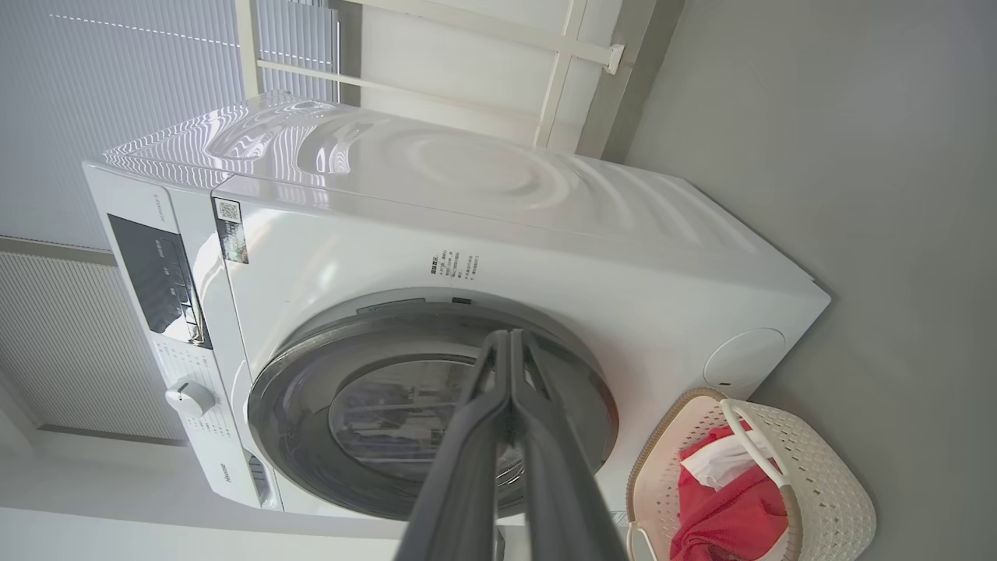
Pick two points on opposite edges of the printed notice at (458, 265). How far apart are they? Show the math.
Real span ≈ 4.9 cm
Opposite edges: (431, 261), (477, 268)
Span in pixels = √((477 − 431)² + (268 − 261)²) = 47 px
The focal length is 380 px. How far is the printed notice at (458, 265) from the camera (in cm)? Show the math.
Distance = focal length × real span ÷ span in pixels = 380 × 4.9 ÷ 47 = 39.6 cm
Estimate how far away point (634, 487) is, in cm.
63.0
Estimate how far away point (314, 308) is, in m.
0.43
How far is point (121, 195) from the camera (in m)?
0.36
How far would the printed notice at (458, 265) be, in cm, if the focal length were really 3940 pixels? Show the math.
Distance = focal length × real span ÷ span in pixels = 3940 × 4.9 ÷ 47 = 410.8 cm
